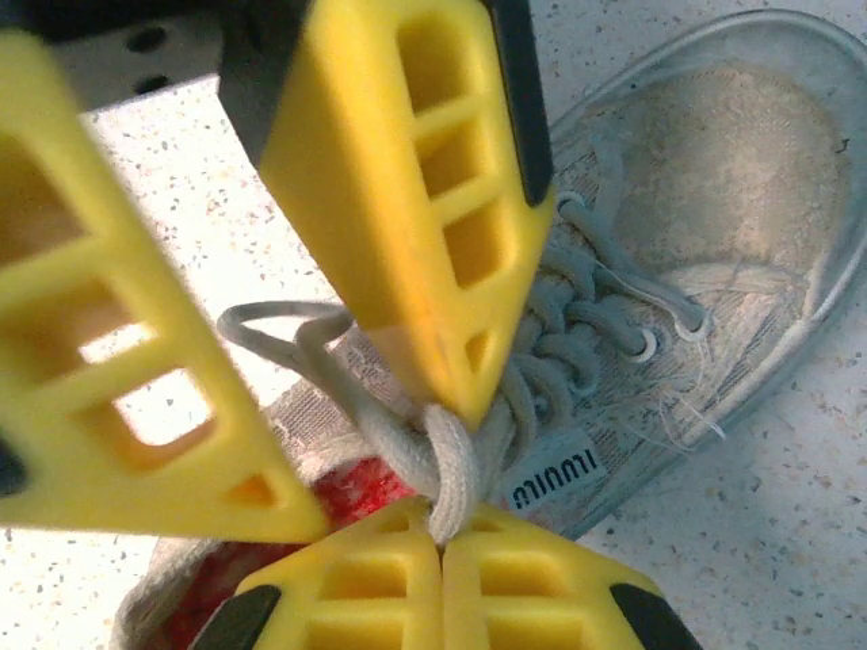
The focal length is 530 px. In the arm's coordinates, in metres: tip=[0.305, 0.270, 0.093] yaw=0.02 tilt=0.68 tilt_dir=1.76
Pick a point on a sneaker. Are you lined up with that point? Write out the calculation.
Sneaker: pixel (709, 236)
Going straight down, the gripper lands at: (476, 489)
Error right in the image ≈ 0.067 m
Error up in the image ≈ 0.070 m
Image right, in the arm's axes = (cos(yaw), sin(yaw)) = (cos(0.02), sin(0.02)) = (1.000, 0.020)
Image up, in the arm's axes = (-sin(yaw), cos(yaw)) = (-0.020, 1.000)
Move = error right × image right + error up × image up = 0.067 × (1.000, 0.020) + 0.070 × (-0.020, 1.000) = (0.066, 0.071) m
Goal = tip + move = (0.305, 0.270) + (0.066, 0.071) = (0.371, 0.341) m
Length of the move = √(0.066² + 0.071²) = 0.097 m
Lined up (within 0.02 m)? 0.097 ≥ 0.02, so no
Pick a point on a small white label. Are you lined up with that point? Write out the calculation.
Small white label: pixel (564, 463)
Going straight down, the gripper lands at: (476, 489)
Error right in the image ≈ 0.024 m
Error up in the image ≈ 0.010 m
Image right, in the arm's axes = (cos(yaw), sin(yaw)) = (cos(0.02), sin(0.02)) = (1.000, 0.020)
Image up, in the arm's axes = (-sin(yaw), cos(yaw)) = (-0.020, 1.000)
Move = error right × image right + error up × image up = 0.024 × (1.000, 0.020) + 0.010 × (-0.020, 1.000) = (0.024, 0.010) m
Goal = tip + move = (0.305, 0.270) + (0.024, 0.010) = (0.329, 0.280) m
Length of the move = √(0.024² + 0.010²) = 0.026 m
Lined up (within 0.02 m)? 0.026 ≥ 0.02, so no
